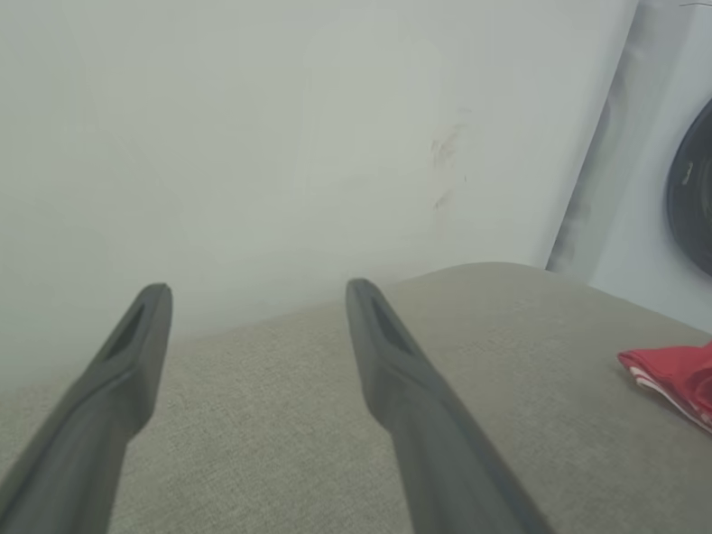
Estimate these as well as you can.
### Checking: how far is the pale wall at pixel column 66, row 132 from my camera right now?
Approximately 345 mm.

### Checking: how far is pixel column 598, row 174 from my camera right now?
Approximately 1006 mm.

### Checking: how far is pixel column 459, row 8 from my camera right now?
Approximately 629 mm.

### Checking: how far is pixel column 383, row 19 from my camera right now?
Approximately 549 mm.

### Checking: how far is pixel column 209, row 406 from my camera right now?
Approximately 261 mm.

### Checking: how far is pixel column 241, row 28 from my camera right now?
Approximately 427 mm.

